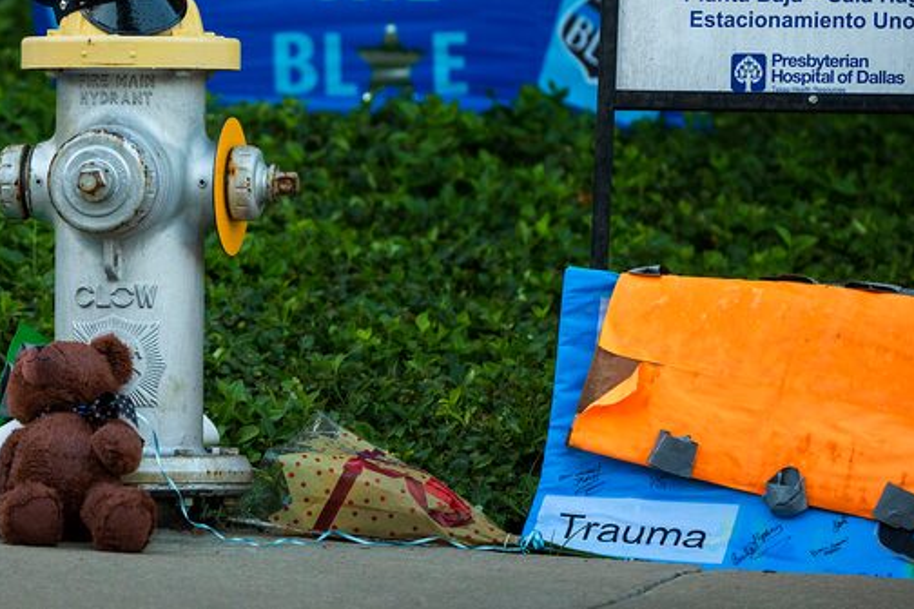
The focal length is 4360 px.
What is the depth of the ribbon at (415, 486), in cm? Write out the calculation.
Edge pixels: (317, 515), (473, 512)
Physical size ≈ 35.2 cm
Size in the image = √((473 - 317)² + (515 - 512)²) = 156 px
Depth = focal length × physical size / size in the image = 4360 × 35.2 / 156 = 983.8 cm
